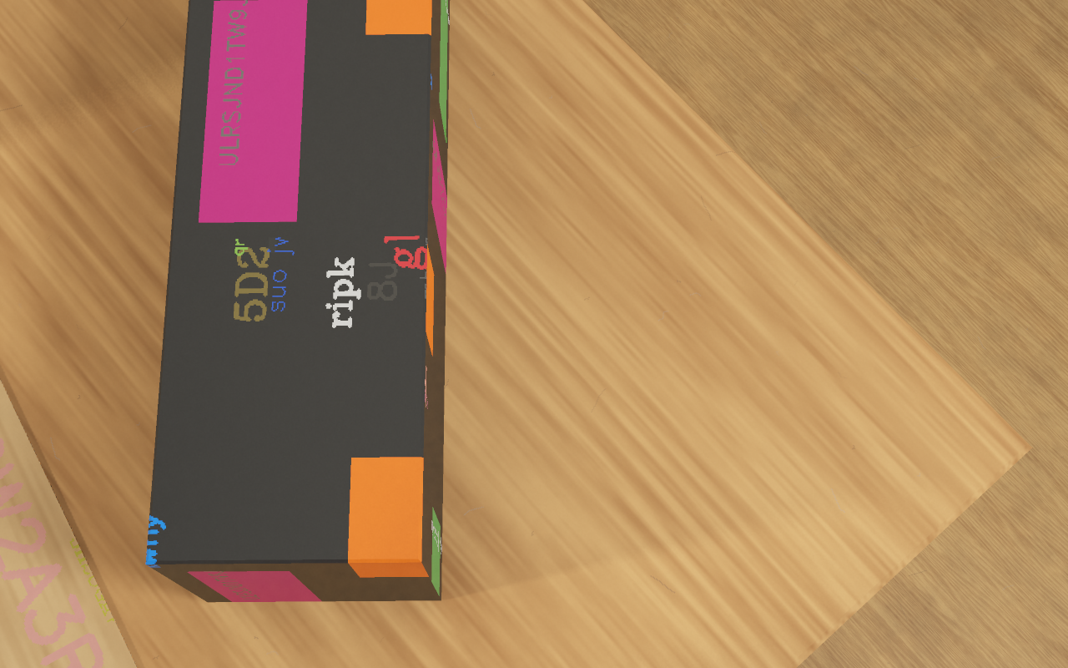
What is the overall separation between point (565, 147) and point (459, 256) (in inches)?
2.02

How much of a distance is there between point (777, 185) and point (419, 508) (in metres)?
1.12

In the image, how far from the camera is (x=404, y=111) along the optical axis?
40.9cm

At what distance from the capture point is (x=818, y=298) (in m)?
0.47

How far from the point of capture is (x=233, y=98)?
0.41 m

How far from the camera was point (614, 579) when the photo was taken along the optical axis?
43.9 centimetres

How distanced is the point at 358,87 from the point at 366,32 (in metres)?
0.02

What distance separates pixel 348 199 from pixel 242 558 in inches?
3.95

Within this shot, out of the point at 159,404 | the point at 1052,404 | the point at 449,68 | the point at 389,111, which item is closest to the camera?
the point at 159,404

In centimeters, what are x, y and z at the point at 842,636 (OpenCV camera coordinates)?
(27.5, 27.0, 131.1)

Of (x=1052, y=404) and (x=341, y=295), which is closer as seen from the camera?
(x=341, y=295)

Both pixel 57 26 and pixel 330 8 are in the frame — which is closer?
pixel 330 8

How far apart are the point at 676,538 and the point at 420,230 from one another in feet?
0.41

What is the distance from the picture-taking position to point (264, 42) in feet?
1.36

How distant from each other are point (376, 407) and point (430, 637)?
88 mm

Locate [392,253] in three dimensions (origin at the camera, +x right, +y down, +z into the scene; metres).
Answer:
(-0.038, -0.022, 0.395)

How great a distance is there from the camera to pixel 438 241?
0.44 m

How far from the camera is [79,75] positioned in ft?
1.62

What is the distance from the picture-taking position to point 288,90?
411 millimetres

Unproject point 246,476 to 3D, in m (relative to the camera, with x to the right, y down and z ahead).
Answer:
(-0.074, 0.036, 0.377)

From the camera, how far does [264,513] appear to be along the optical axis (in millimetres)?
374

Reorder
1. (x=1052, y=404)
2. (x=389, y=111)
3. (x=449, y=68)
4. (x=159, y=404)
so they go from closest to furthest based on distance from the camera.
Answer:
1. (x=159, y=404)
2. (x=389, y=111)
3. (x=449, y=68)
4. (x=1052, y=404)

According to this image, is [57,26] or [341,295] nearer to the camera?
[341,295]
